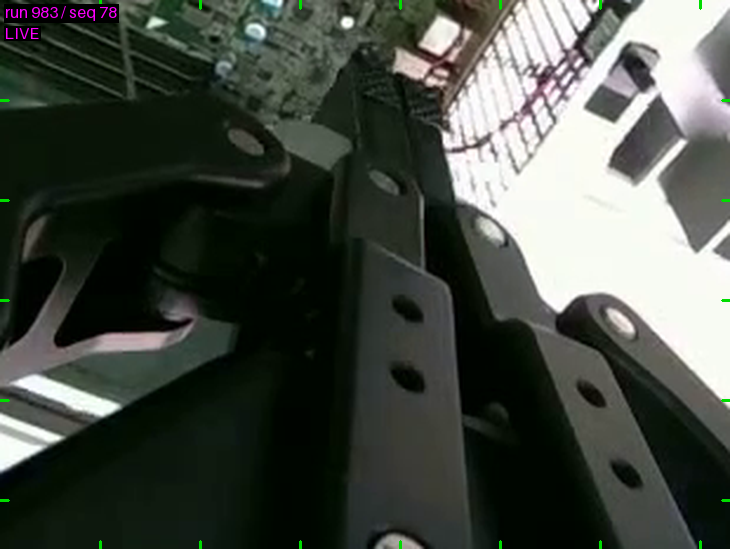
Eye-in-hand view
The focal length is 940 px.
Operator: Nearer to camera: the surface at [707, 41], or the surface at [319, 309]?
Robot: The surface at [319, 309].
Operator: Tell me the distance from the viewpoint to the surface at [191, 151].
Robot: 10.4cm.
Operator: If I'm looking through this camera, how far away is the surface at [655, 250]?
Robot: 44.9cm.
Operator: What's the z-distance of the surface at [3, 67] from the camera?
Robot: 36.0cm.
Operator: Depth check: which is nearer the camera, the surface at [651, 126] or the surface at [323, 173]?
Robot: The surface at [323, 173].
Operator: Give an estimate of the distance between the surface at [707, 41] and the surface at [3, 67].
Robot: 28.4cm.
